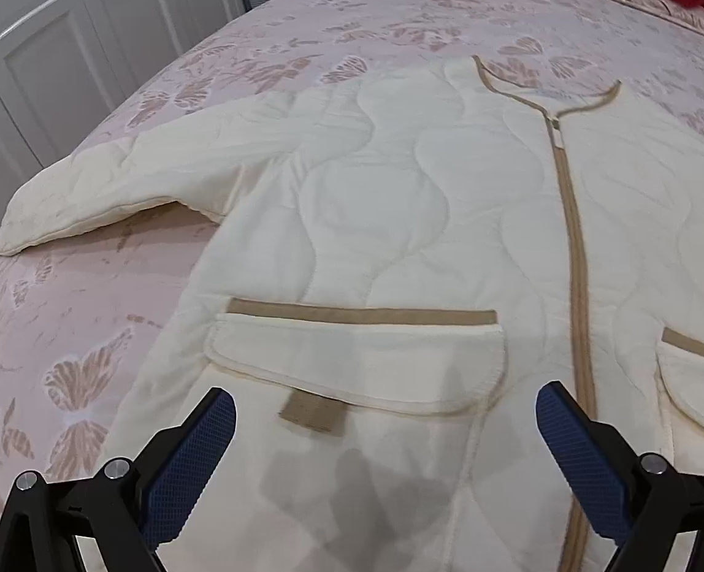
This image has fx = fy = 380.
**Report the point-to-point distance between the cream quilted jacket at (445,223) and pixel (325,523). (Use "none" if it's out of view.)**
The Euclidean distance from the cream quilted jacket at (445,223) to pixel (325,523) measures 19.6 cm.

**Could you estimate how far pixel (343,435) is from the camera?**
The z-distance from the camera to pixel (343,435) is 17.1 cm.

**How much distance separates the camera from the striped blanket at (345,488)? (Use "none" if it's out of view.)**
none

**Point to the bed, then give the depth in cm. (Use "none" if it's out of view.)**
(371,21), 57.4 cm

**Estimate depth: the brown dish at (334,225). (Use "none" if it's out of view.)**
none

